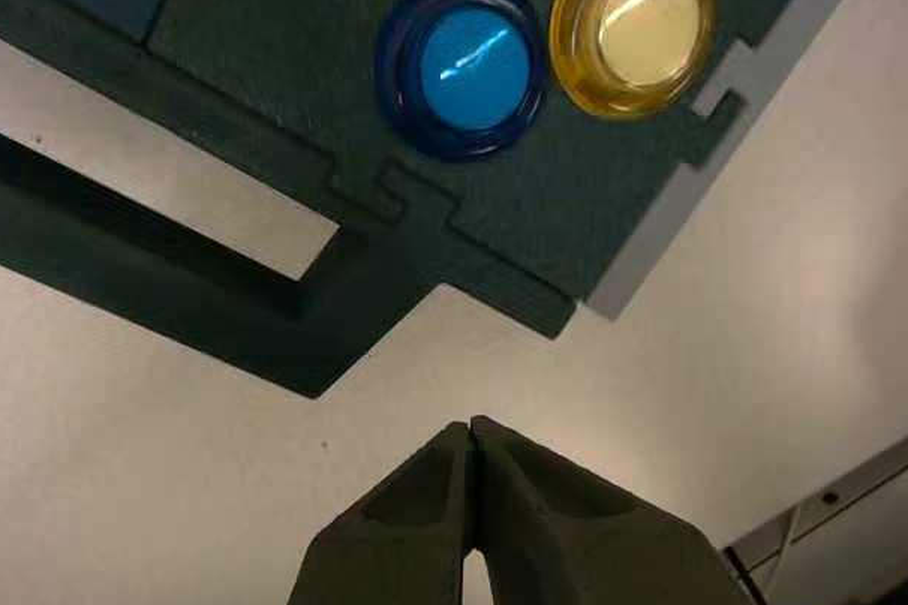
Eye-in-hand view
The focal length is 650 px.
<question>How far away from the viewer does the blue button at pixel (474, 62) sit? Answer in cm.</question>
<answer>11.3 cm.</answer>
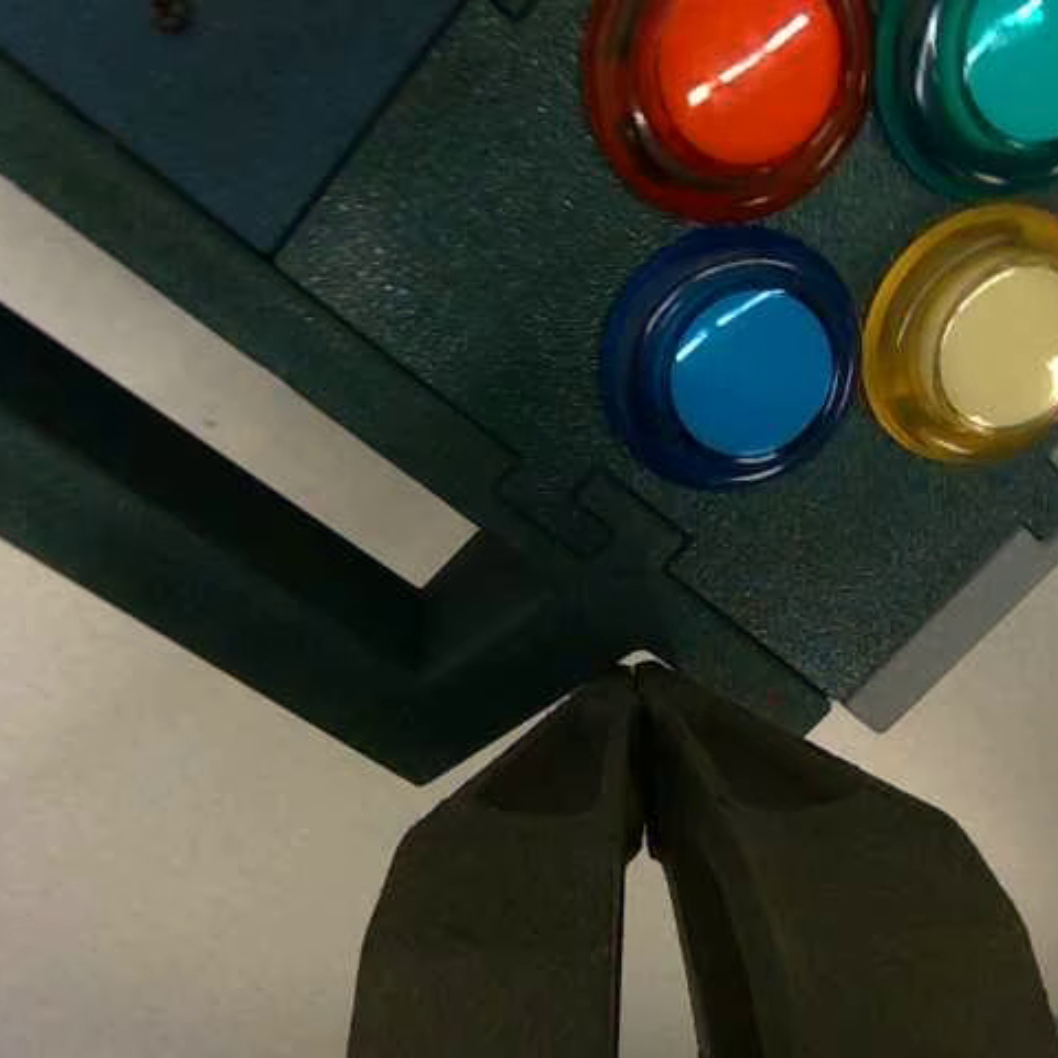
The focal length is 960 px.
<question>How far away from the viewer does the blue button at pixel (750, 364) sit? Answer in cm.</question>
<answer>11.2 cm.</answer>
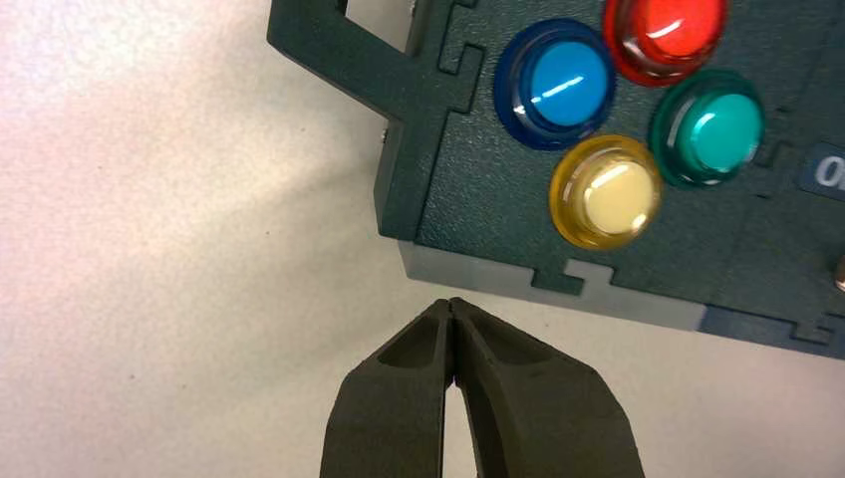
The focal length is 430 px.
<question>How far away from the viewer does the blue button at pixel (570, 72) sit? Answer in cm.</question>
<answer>11.6 cm.</answer>
